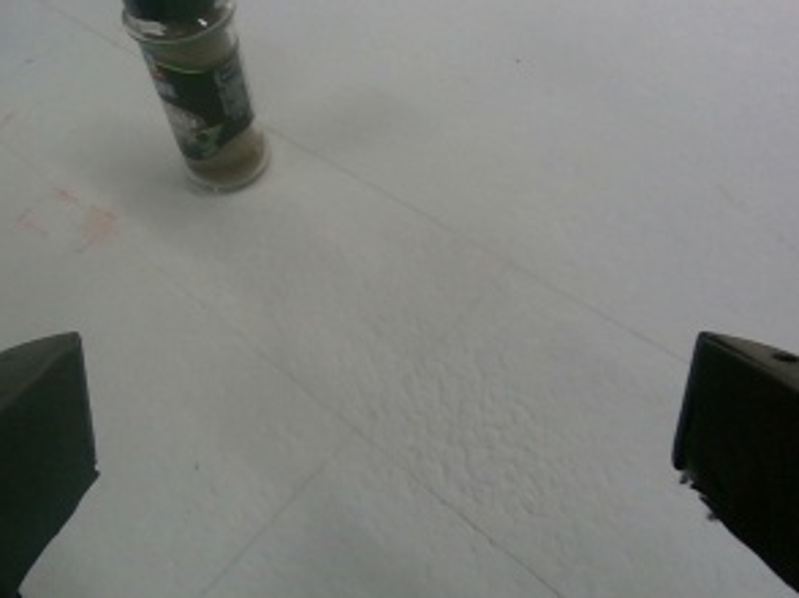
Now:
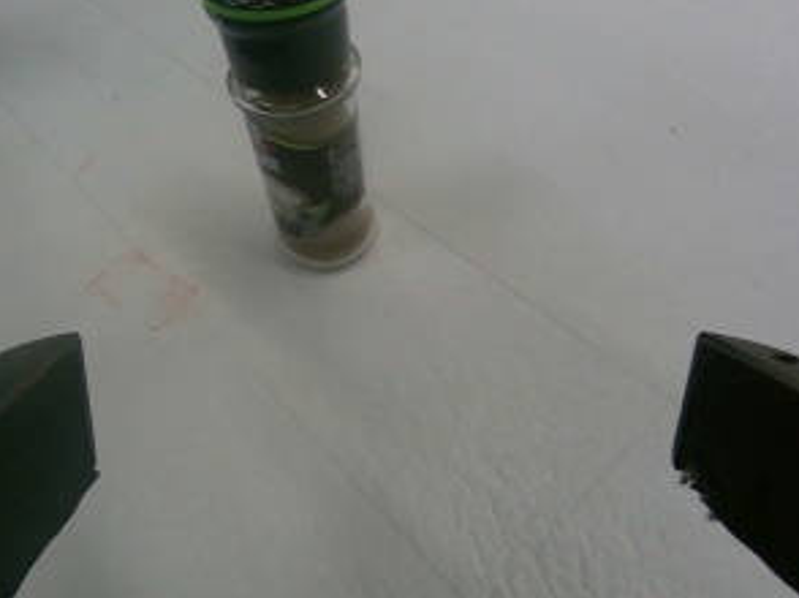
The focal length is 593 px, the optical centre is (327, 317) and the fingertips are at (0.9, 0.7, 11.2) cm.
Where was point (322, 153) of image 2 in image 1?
[209, 77]
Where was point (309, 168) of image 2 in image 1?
[200, 91]
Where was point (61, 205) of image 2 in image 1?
out of view
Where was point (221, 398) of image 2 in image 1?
[141, 298]
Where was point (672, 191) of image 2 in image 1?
[518, 110]
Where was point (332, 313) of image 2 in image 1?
[235, 224]
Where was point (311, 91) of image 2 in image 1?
[193, 20]
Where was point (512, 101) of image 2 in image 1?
[383, 44]
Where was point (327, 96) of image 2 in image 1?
[208, 24]
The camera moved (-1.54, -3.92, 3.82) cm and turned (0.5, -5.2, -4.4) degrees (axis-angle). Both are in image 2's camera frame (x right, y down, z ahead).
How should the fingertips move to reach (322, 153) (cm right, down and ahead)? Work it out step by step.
Same point in image 1: (209, 77)
Lens distortion: small
Without the rotation = (209, 77) rotated by (-0.5, 5.2, 4.4) degrees = (283, 80)
Disparity in y = 80 - 153 = -73 px
Pixels from centre = 80 - 317 = -237 px
Depth = (focal length * move down - pixels from centre * move ahead) / disparity = (593 * (-3.92) - (-237) * 3.82) / (-73) = (-2324.56 - (-905.34)) / (-73) = -1419.22 / (-73) = 19.4 cm
Right of the camera = (x - centre x) * depth / focal length = (322 - 327) * 19.4 / 593 = -0.2 cm
Down from the camera = (y - centre y) * depth / focal length = (153 - 317) * 19.4 / 593 = -5.4 cm
From the fingertips = (right, down, depth) - fingertips = (-0.2, -5.4, 19.4) - (0.9, 0.7, 11.2) = (-1.1, -6.1, 8.2) cm
Would closing now pinch that exact spot? no
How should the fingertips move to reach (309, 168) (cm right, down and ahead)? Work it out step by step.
Same point in image 1: (200, 91)
Lens distortion: small
Without the rotation = (200, 91) rotated by (-0.5, 5.2, 4.4) degrees = (273, 93)
Disparity in y = 93 - 168 = -75 px
Pixels from centre = 93 - 317 = -224 px
Depth = (focal length * move down - pixels from centre * move ahead) / disparity = (593 * (-3.92) - (-224) * 3.82) / (-75) = (-2324.56 - (-855.68)) / (-75) = -1468.88 / (-75) = 19.6 cm
Right of the camera = (x - centre x) * depth / focal length = (309 - 327) * 19.6 / 593 = -0.6 cm
Down from the camera = (y - centre y) * depth / focal length = (168 - 317) * 19.6 / 593 = -4.9 cm
From the fingertips = (right, down, depth) - fingertips = (-0.6, -4.9, 19.6) - (0.9, 0.7, 11.2) = (-1.5, -5.6, 8.4) cm
Would closing now pinch that exact spot? no
